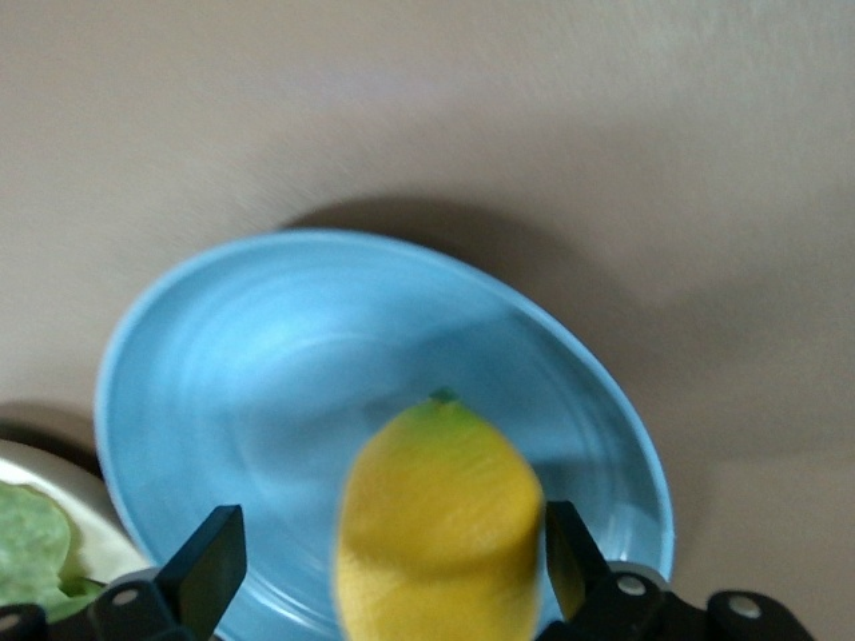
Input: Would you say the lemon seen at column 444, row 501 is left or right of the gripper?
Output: It's right for the lemon seen at column 444, row 501.
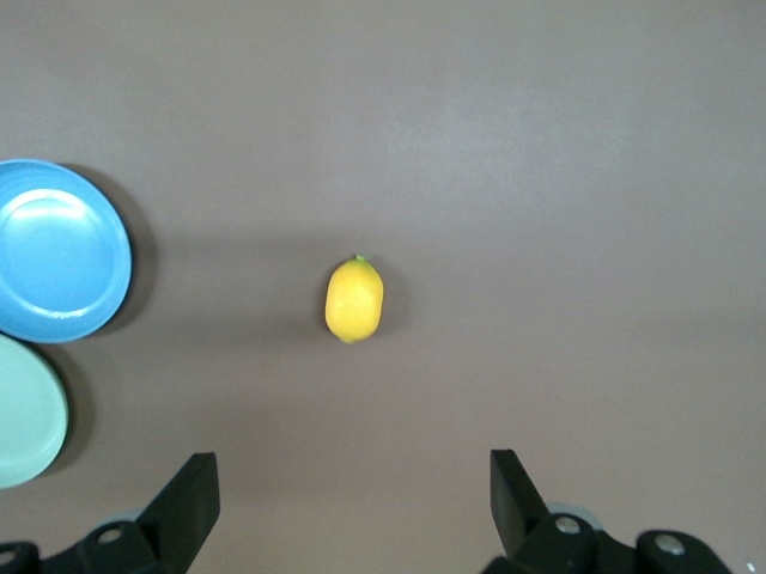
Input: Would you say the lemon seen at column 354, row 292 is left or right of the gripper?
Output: It's left for the lemon seen at column 354, row 292.
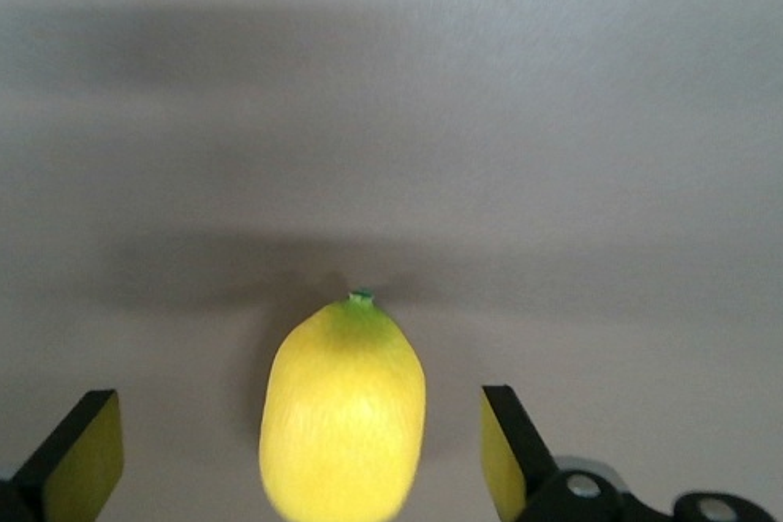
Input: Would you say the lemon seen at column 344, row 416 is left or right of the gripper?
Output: It's right for the lemon seen at column 344, row 416.
